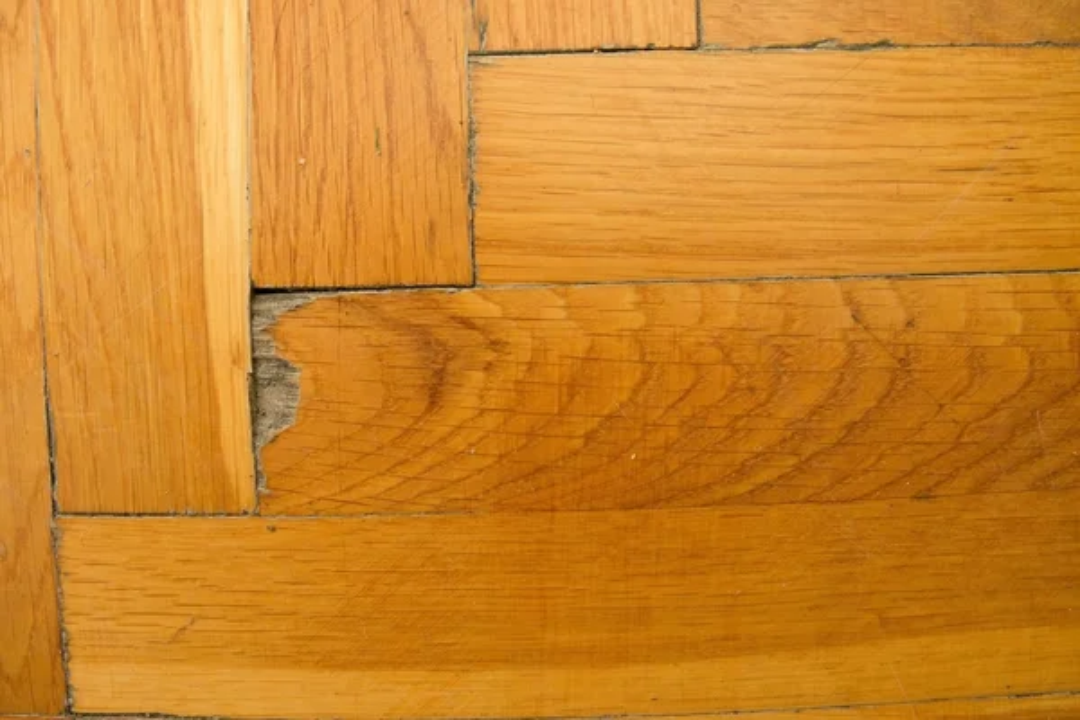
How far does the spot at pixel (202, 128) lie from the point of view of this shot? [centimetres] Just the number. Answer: 30.7
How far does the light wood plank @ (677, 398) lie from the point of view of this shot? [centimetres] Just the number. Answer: 31.0
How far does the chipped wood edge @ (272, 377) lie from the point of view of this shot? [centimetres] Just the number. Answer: 30.8
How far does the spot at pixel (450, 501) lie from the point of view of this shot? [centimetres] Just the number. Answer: 31.0
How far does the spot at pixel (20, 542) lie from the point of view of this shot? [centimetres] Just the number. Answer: 31.1
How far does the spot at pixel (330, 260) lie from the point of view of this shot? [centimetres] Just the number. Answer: 30.7
